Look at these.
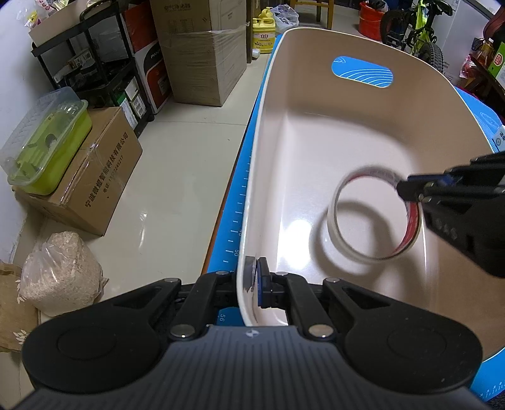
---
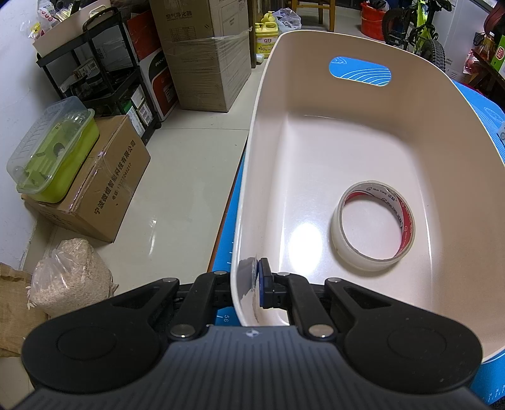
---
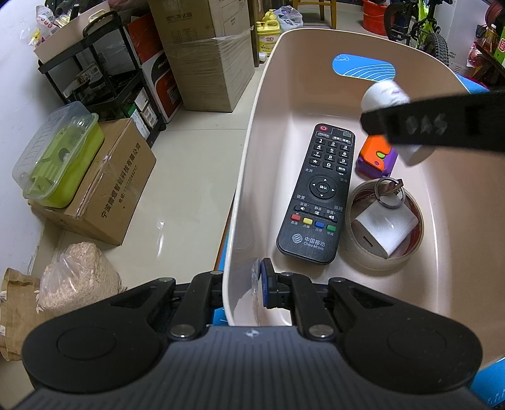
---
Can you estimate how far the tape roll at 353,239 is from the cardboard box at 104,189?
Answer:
~70.1 cm.
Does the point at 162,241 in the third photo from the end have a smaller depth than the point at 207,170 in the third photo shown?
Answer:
Yes.
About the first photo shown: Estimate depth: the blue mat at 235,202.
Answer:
~22.3 cm.
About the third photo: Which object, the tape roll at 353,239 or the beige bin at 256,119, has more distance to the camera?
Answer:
The tape roll.
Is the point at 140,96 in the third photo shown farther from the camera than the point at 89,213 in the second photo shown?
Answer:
Yes.
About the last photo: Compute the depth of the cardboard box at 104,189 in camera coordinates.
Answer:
~61.9 cm.
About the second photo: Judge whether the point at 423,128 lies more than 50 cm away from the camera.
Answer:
No.
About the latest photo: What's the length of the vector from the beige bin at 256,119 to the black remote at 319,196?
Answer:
~10.1 cm.
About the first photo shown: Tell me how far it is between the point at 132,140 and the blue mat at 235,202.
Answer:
~73.0 cm.
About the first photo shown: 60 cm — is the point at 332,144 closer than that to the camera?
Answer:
Yes.
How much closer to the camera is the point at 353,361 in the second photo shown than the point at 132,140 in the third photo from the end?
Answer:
71.7 cm.
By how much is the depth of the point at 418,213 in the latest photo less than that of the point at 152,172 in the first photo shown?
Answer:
62.2 cm.
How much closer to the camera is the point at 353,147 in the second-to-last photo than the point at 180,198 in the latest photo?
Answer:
52.6 cm.
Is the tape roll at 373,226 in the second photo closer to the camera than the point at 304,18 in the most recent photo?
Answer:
Yes.
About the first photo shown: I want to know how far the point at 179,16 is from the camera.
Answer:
~59.9 cm.
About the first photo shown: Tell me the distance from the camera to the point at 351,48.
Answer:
~20.9 cm.
